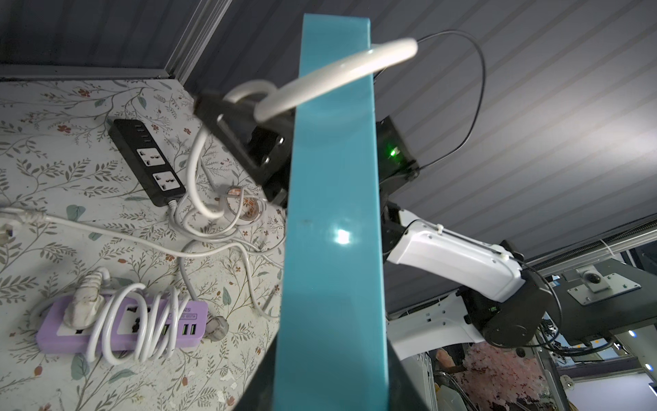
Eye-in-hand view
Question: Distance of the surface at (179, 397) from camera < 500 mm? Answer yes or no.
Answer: yes

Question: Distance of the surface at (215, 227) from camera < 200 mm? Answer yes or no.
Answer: no

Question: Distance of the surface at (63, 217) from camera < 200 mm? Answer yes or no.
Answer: no

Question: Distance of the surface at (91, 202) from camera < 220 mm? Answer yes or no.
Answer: no

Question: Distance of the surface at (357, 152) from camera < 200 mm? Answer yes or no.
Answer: yes

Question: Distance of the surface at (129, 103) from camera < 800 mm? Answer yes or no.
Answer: yes

